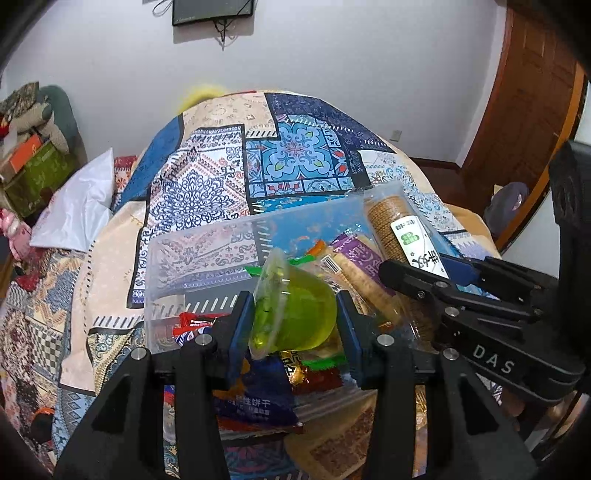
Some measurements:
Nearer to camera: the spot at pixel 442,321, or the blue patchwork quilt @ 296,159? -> spot at pixel 442,321
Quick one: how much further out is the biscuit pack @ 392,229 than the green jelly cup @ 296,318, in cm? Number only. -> 4.1
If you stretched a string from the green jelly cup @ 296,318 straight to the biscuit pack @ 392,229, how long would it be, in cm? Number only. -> 8.8
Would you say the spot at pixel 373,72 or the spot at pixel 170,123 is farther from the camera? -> spot at pixel 373,72
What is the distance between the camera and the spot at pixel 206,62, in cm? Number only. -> 84.3
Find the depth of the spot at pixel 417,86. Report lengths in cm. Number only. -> 112.4
